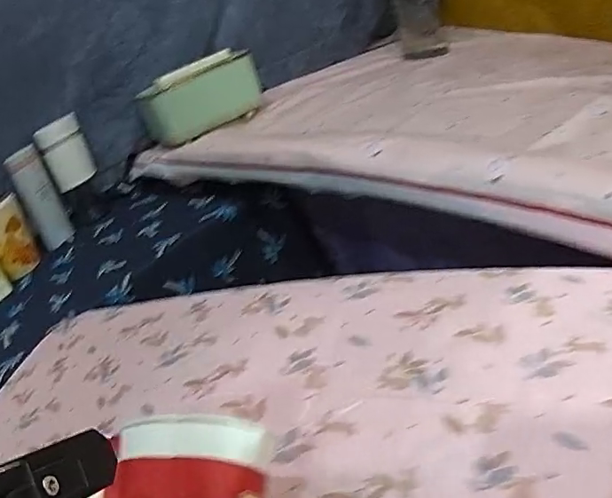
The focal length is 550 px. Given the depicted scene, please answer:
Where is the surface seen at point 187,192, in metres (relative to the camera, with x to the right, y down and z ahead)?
(-0.200, -0.102, 0.923)

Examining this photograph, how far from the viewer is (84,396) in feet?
1.447

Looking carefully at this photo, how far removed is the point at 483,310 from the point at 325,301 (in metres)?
0.127

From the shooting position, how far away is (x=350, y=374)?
13.74 inches

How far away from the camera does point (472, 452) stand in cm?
26.3

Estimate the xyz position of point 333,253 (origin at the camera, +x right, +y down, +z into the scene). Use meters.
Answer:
(0.045, 0.007, 0.894)

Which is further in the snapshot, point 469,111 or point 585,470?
point 469,111

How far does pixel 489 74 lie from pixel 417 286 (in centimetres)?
54.1

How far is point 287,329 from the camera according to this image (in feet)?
1.354

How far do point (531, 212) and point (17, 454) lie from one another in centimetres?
47.6

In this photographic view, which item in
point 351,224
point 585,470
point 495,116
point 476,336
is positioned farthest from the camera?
point 351,224

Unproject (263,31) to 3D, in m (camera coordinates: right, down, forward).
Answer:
(-0.096, -0.461, 1.094)

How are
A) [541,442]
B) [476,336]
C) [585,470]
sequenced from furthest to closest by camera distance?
[476,336]
[541,442]
[585,470]

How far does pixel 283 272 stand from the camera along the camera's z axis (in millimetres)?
851

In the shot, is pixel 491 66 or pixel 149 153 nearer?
pixel 491 66

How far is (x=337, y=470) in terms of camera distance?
0.283 meters

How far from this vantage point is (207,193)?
2.884ft

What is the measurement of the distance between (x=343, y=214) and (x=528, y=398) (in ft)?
1.831

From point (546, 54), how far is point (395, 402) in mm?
812

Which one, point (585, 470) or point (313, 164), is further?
point (313, 164)

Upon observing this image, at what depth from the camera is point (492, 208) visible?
1.459 ft

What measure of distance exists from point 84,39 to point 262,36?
364 millimetres

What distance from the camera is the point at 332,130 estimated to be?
28.32 inches
